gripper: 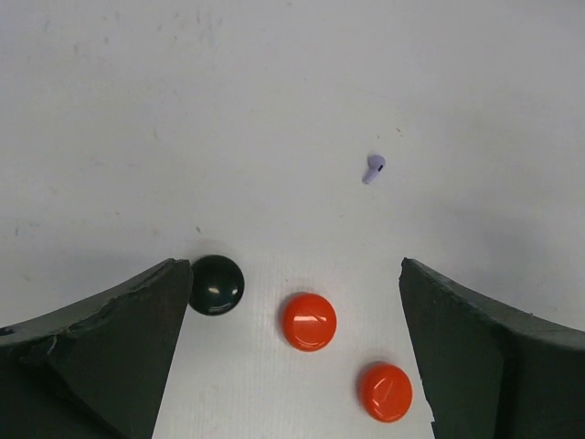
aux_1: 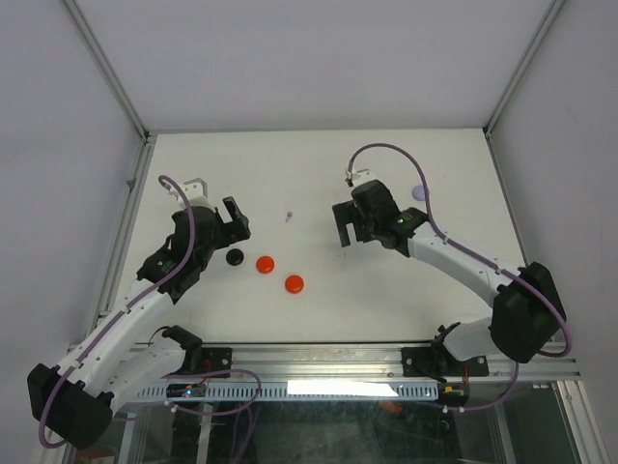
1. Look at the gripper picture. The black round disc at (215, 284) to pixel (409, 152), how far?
249 mm
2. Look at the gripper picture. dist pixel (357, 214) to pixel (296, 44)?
186 mm
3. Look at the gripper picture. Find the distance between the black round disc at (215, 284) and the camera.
284 mm
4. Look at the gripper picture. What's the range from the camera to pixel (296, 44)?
367 mm
